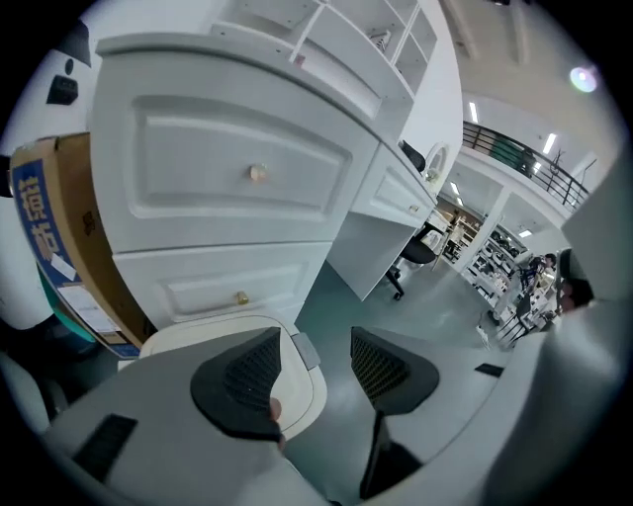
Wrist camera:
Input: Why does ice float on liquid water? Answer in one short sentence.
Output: Ice floats because it is less dense than liquid water.
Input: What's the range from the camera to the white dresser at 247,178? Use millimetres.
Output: about 160mm
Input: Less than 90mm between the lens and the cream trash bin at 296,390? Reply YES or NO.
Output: NO
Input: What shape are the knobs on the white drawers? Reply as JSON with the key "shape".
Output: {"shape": "round"}
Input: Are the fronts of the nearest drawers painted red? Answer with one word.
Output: No
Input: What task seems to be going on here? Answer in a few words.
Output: Handling a cream-coloured bin
